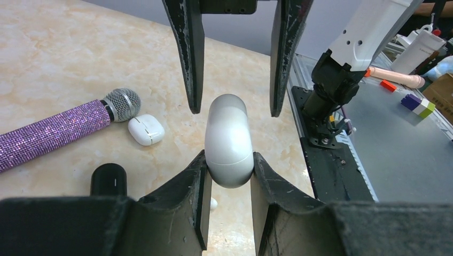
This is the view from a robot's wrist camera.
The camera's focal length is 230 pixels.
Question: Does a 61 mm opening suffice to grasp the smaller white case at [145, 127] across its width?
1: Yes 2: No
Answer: 1: Yes

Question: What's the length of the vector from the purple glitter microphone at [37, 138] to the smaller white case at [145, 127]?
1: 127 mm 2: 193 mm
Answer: 1: 127 mm

